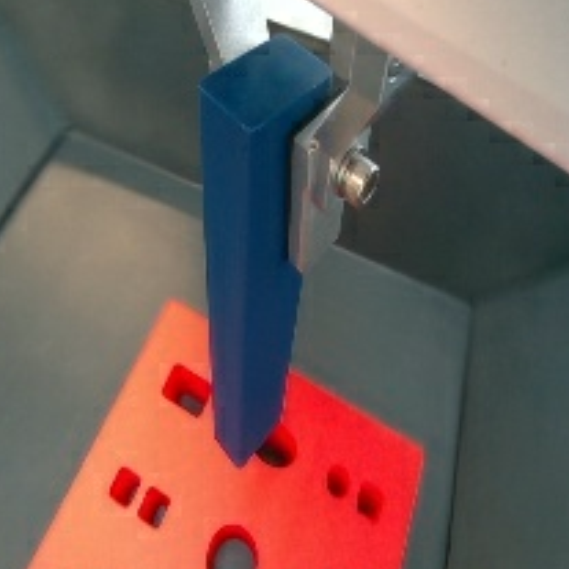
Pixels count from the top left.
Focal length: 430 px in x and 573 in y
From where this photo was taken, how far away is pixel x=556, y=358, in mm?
367mm
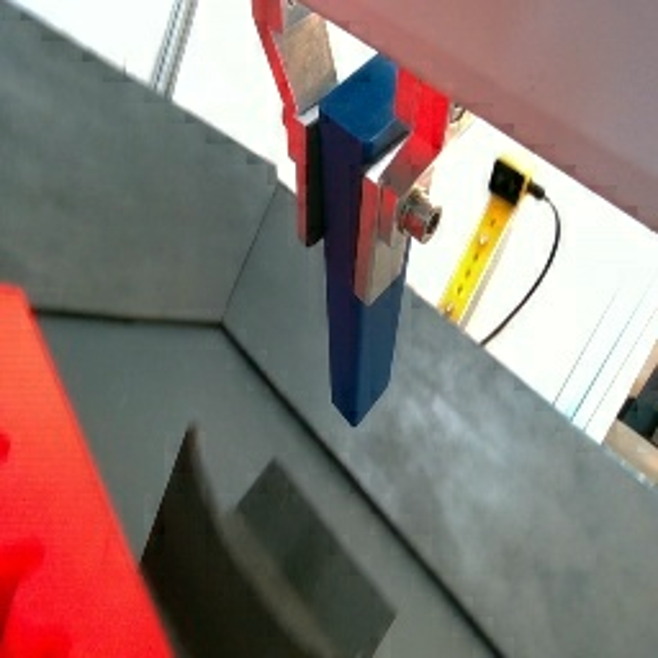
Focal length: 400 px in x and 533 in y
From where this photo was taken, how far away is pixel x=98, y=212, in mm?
394mm
